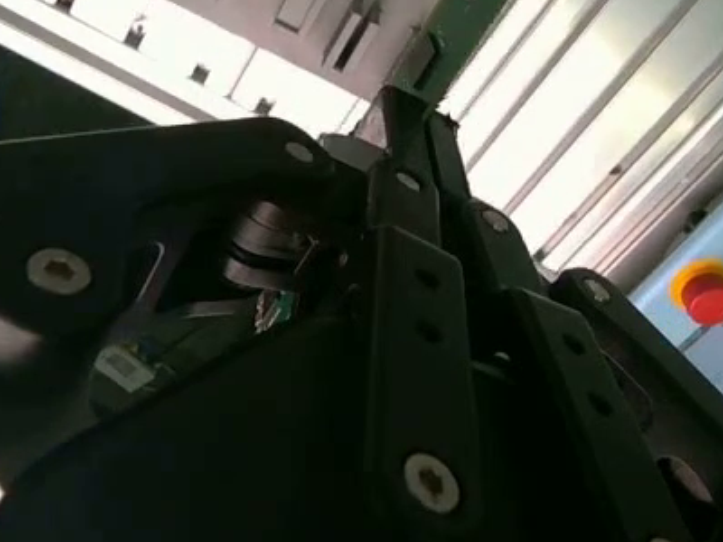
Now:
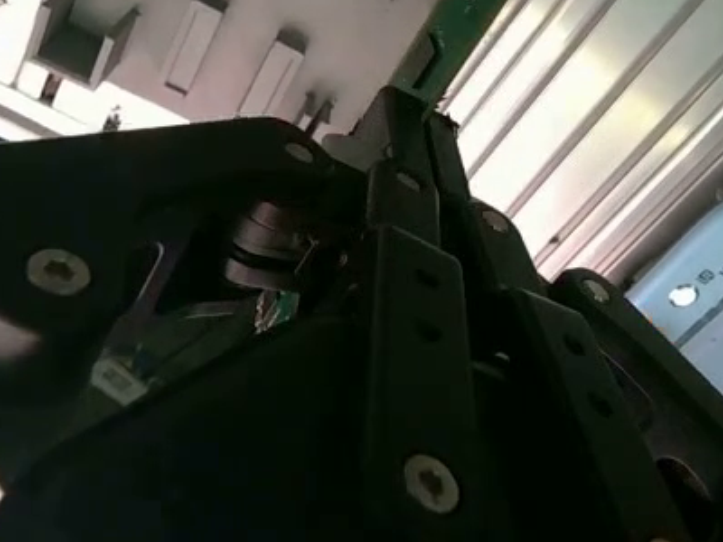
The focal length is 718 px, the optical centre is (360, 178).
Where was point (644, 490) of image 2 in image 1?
on the gripper
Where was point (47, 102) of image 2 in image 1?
[64, 8]
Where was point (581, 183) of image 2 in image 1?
[649, 103]
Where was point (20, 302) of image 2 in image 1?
on the gripper
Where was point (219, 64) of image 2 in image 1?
out of view
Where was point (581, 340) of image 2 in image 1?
on the gripper
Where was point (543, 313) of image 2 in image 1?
on the gripper
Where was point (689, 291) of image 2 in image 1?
out of view
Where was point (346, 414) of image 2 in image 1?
on the gripper
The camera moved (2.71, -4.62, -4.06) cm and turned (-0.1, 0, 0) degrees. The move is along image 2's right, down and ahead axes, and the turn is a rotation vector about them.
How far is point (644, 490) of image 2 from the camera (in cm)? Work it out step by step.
Same point in image 1: it moves with the camera, so can't triangulate
Estimated depth ≈ 7.2 cm
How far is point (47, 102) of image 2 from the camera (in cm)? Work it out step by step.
Same point in image 1: (64, 8)
Lens distortion: small
With the camera's turn undone = (64, 8) rotated by (0.1, 0, 0) degrees = (64, 7)
Shift in y = 7 - 102 = -95 px
Pixels from centre = 7 - 178 = -171 px
Depth = (focal length * move down - pixels from centre * move ahead) / shift = (718 * (-4.62) - (-171) * (-4.06)) / (-95) = (-3317.16 - 694.26) / (-95) = -4011.42 / (-95) = 42.2 cm
